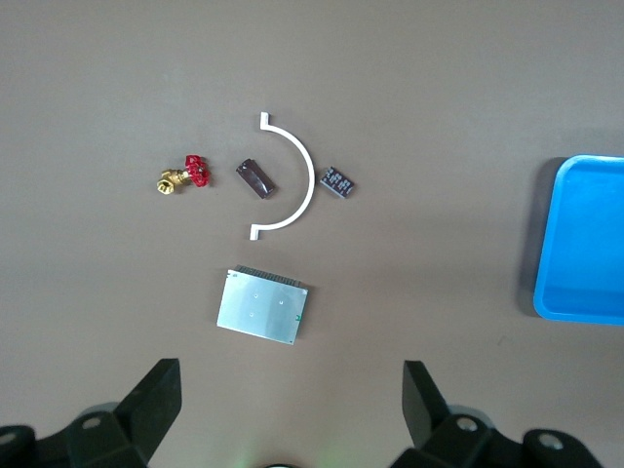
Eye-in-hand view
> Is the grey box at pixel (263, 302) small enough across to fit a 5.5 cm opening?
Nope.
> I'm wondering how far the grey box at pixel (263, 302) is from the curved white bracket at pixel (256, 228).
11.9 cm.
